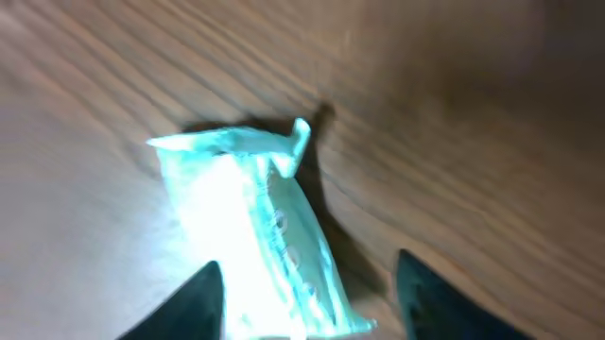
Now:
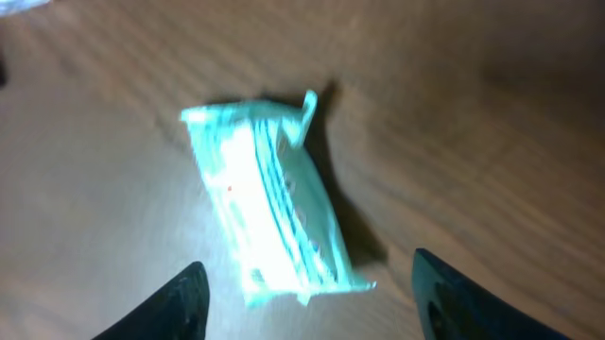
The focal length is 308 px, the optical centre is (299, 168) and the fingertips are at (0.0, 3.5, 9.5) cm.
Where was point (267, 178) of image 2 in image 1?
[255, 218]
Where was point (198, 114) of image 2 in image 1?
[172, 142]
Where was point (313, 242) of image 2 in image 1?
[308, 284]
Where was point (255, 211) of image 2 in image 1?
[244, 248]
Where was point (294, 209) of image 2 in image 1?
[286, 249]
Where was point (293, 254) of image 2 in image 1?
[286, 298]
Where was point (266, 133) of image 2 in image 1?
[253, 168]
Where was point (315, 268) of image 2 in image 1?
[311, 312]
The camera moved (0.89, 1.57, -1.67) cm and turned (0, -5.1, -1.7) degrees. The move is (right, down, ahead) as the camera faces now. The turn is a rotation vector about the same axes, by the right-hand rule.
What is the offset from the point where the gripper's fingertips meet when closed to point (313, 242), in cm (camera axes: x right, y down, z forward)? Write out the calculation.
Same point in image 1: (308, 284)
Lens distortion: small
With the camera's turn undone = (308, 284) rotated by (0, 5.1, 1.7) degrees = (332, 285)
Parallax in y = 285 - 242 = 43 px
Pixels from centre = 285 - 168 = 117 px
Depth = (focal length · move down - pixels from centre · move ahead) / parallax = (308 · 1.57 - 117 · (-1.67)) / 43 = (483.56 - (-195.39)) / 43 = 678.95 / 43 = 15.8 cm
Right of the camera = (x - centre x) · depth / focal length = (313 - 299) · 15.8 / 308 = 0.7 cm
Down from the camera = (y - centre y) · depth / focal length = (242 - 168) · 15.8 / 308 = 3.8 cm
Offset = (right, down, depth) - fingertips = (0.7, 3.8, 15.8) - (0.0, 3.5, 9.5) = (0.7, 0.3, 6.3) cm
Between the fingers? no
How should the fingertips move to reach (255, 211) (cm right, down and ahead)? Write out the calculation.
Same point in image 1: (244, 248)
Lens distortion: small
With the camera's turn undone = (244, 248) rotated by (0, 5.1, 1.7) degrees = (270, 246)
Parallax in y = 246 - 211 = 35 px
Pixels from centre = 246 - 168 = 78 px
Depth = (focal length · move down - pixels from centre · move ahead) / parallax = (308 · 1.57 - 78 · (-1.67)) / 35 = (483.56 - (-130.26)) / 35 = 613.82 / 35 = 17.5 cm
Right of the camera = (x - centre x) · depth / focal length = (255 - 299) · 17.5 / 308 = -2.5 cm
Down from the camera = (y - centre y) · depth / focal length = (211 - 168) · 17.5 / 308 = 2.4 cm
Offset = (right, down, depth) - fingertips = (-2.5, 2.4, 17.5) - (0.0, 3.5, 9.5) = (-2.5, -1.1, 8.0) cm
Between the fingers? no
